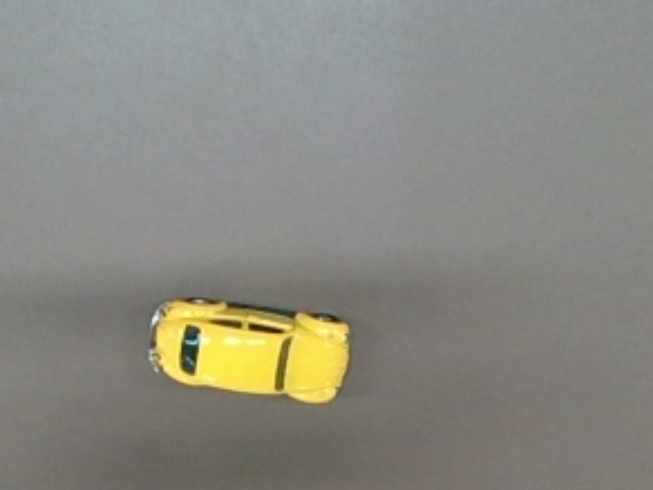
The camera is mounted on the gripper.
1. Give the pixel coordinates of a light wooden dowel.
not in the image
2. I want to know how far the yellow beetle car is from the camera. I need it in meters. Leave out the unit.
0.449
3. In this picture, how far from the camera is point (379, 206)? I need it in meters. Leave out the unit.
0.481
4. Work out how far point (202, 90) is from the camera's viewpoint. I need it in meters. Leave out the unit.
0.461
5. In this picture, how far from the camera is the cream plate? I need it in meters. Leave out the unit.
not in the image
